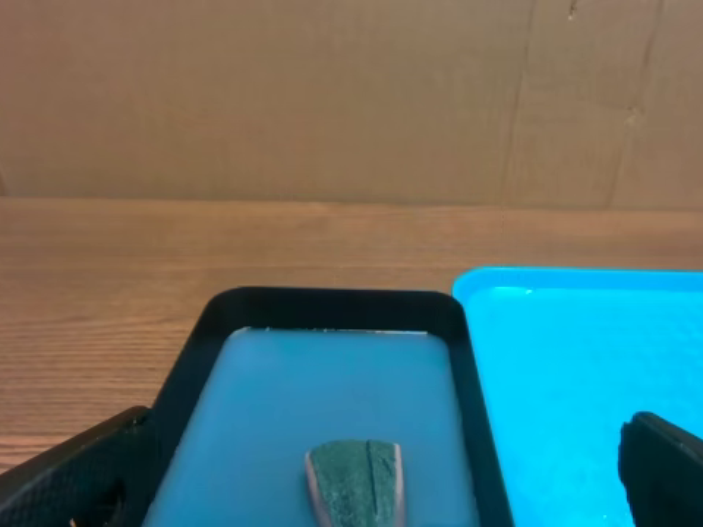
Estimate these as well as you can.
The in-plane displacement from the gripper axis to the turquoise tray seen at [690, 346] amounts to 24.2 centimeters right and 15.5 centimeters down.
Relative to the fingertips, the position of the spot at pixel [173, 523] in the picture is lower.
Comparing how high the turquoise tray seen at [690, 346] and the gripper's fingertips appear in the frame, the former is higher.
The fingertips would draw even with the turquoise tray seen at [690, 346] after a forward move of 24.4 centimeters.
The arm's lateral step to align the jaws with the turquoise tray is 24.2 centimeters right.
